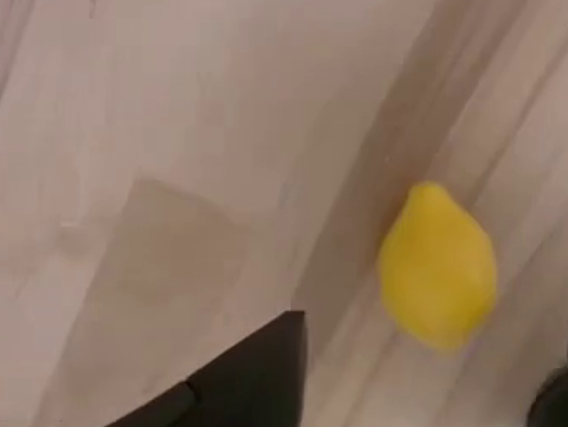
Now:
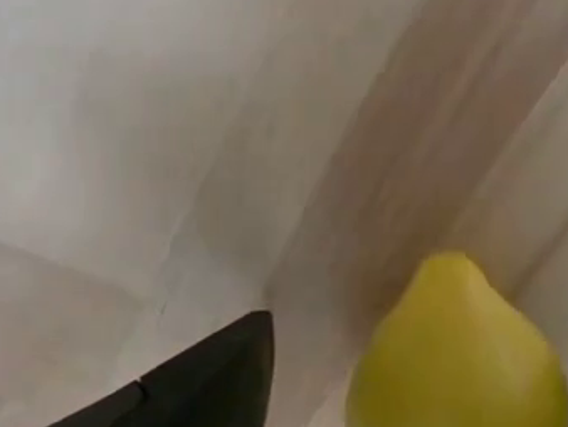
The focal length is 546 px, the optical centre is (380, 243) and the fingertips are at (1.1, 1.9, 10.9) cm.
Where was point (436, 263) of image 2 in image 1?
[420, 190]
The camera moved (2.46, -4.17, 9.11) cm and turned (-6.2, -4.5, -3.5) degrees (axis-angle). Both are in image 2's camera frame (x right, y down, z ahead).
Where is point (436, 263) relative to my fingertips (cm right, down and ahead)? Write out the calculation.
Match in image 1: (420, 190)
Lens distortion: small
Without the rotation = (420, 190) rotated by (6.2, 4.5, 3.5) degrees = (470, 133)
Shift in y = 133 - 263 = -130 px
Pixels from centre = 133 - 243 = -110 px
Depth = (focal length × move down - pixels from centre × move ahead) / shift = (546 × (-4.17) - (-110) × 9.11) / (-130) = (-2276.82 - (-1002.1)) / (-130) = -1274.72 / (-130) = 9.8 cm
Right of the camera = (x - centre x) × depth / focal length = (436 - 380) × 9.8 / 546 = 1.0 cm
Down from the camera = (y - centre y) × depth / focal length = (263 - 243) × 9.8 / 546 = 0.4 cm
From the fingertips = (right, down, depth) - fingertips = (1.0, 0.4, 9.8) - (1.1, 1.9, 10.9) = (-0.1, -1.5, -1.1) cm
Would the fingertips close on that exact spot? maybe
